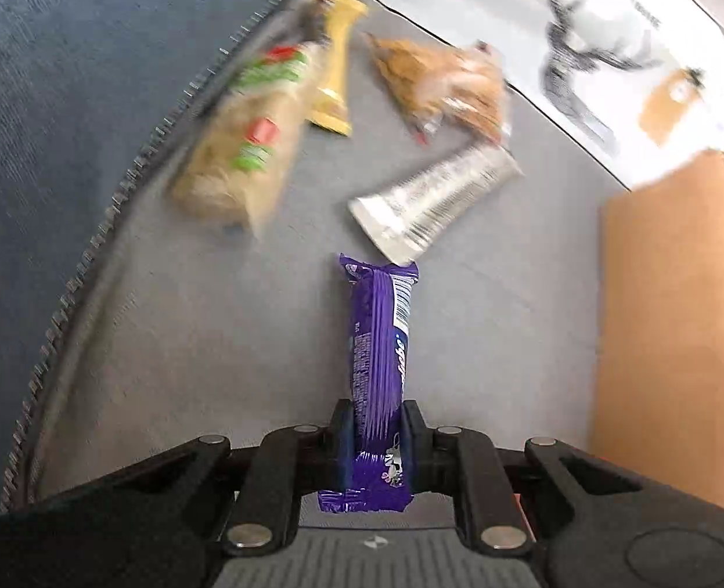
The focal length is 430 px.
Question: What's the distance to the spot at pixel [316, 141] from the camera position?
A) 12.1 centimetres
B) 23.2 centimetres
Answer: B

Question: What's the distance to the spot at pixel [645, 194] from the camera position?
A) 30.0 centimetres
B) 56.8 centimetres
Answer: A

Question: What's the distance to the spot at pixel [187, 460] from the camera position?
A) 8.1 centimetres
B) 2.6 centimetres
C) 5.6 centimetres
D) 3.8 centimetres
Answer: A

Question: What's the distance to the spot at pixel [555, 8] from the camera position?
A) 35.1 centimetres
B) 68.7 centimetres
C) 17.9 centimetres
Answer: A

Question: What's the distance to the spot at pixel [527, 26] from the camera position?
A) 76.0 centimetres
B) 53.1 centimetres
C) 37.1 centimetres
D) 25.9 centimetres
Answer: C

